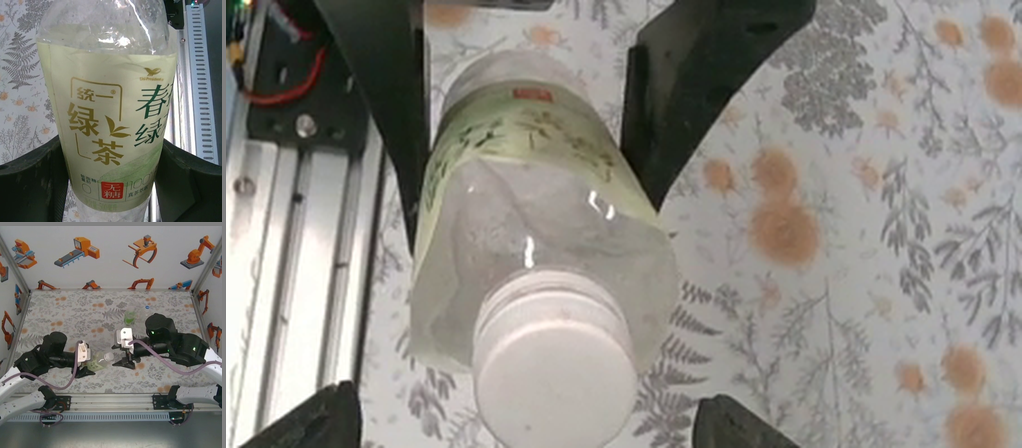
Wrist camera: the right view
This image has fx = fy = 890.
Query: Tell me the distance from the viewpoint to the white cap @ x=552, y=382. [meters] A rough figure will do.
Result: 0.16 m
